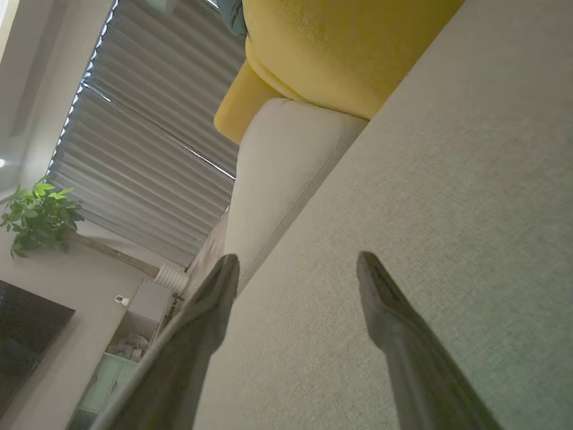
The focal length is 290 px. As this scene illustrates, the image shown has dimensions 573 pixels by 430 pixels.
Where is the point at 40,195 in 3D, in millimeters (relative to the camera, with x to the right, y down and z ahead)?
(-2496, -197, 3001)

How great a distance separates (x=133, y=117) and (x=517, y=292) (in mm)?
4054

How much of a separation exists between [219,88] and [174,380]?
3854 millimetres

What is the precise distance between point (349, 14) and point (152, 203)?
12.900ft

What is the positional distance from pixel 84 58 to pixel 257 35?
134.62 inches

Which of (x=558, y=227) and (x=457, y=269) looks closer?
(x=558, y=227)

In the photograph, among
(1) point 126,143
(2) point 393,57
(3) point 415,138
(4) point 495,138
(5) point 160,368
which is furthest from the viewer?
(1) point 126,143

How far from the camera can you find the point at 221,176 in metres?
3.895

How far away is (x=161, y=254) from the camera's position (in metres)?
4.196

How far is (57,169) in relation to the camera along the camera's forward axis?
3.606 meters

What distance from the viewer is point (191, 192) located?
12.885 feet

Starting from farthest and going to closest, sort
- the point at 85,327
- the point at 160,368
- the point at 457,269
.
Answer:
the point at 85,327
the point at 457,269
the point at 160,368

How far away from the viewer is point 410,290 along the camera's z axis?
183 millimetres

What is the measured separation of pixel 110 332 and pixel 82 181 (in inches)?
78.52

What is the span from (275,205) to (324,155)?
0.156 meters

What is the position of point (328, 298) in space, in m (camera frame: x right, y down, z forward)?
(0.036, 0.072, 0.248)

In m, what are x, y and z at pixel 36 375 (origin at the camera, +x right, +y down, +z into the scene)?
(-1.898, 1.208, 2.104)

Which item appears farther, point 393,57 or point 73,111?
point 73,111

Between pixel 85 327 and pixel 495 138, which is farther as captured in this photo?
pixel 85 327

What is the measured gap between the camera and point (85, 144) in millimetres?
3554

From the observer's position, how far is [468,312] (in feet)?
0.481

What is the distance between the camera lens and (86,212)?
12.630 feet

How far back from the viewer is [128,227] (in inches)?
157.66
